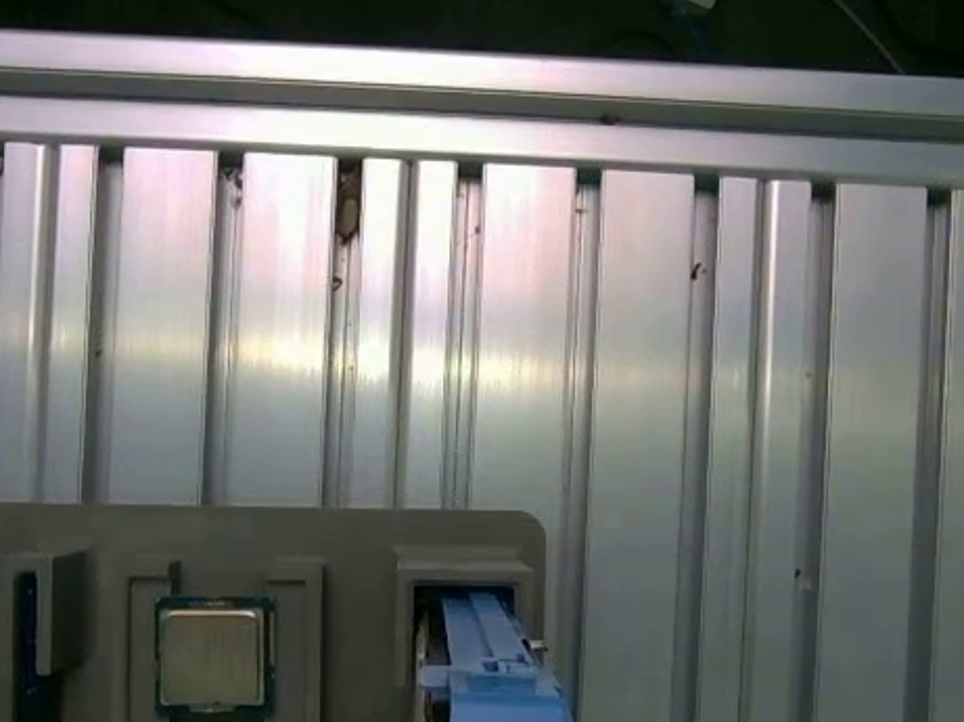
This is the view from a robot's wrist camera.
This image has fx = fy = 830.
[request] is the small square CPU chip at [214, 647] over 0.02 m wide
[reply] yep
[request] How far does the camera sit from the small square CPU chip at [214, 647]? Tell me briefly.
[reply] Depth: 0.254 m.
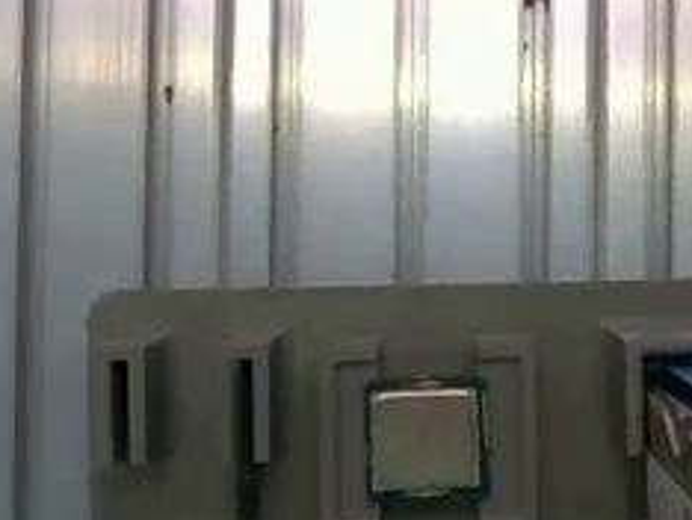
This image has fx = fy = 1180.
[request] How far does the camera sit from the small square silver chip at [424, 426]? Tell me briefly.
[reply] Depth: 0.352 m.
